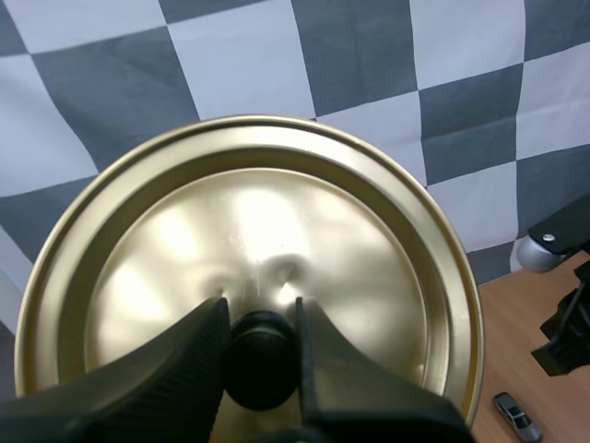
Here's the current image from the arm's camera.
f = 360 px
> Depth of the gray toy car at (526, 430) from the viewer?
~45 cm
